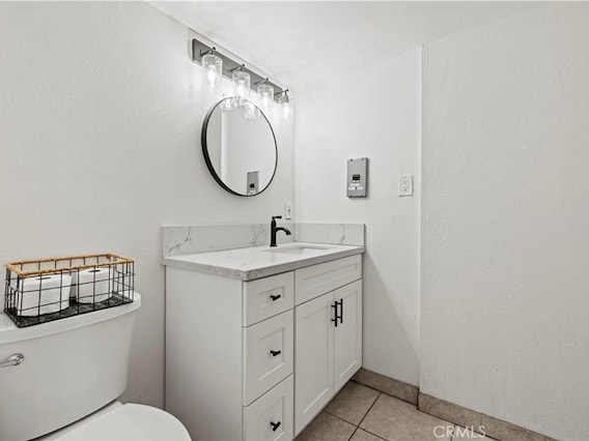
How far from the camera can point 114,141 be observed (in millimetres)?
1280

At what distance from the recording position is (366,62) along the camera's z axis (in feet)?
6.31

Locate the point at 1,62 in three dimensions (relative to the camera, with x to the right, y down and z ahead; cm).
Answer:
(-98, -53, 100)

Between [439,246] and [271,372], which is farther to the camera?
[439,246]

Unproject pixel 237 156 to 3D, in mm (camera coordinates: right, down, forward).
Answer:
(-338, -381, 1806)

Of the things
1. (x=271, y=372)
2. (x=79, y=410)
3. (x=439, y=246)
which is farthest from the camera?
(x=439, y=246)

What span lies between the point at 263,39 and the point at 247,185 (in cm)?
82

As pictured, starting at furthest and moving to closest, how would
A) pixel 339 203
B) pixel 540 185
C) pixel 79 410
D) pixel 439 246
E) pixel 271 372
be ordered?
pixel 339 203, pixel 439 246, pixel 540 185, pixel 271 372, pixel 79 410

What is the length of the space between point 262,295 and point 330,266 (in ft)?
1.77

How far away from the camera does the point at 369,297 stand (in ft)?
6.41

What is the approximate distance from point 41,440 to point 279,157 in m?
1.81

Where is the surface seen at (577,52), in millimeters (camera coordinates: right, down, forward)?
(1248, -745, 1359)

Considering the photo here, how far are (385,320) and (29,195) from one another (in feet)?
6.09

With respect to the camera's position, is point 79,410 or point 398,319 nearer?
point 79,410

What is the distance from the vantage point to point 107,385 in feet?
3.35

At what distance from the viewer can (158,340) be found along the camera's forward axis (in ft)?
4.63

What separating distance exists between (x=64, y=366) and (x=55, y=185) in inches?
25.0

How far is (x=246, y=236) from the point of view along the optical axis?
1.88 metres

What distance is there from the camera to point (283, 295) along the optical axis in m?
1.28

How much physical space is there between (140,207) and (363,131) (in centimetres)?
141

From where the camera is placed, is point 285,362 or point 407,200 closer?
point 285,362

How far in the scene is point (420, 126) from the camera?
1780 millimetres

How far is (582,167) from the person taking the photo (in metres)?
1.34
